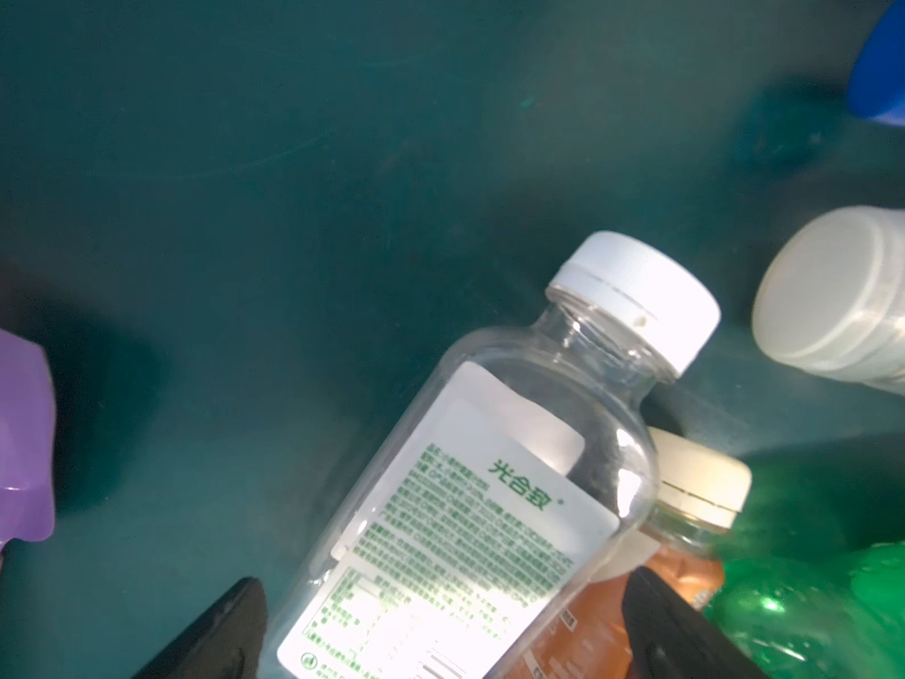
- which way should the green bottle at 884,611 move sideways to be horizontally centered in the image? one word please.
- Left
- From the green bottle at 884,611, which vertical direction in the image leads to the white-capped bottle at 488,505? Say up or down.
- Up
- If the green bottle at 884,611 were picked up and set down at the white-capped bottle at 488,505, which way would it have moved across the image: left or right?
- Left
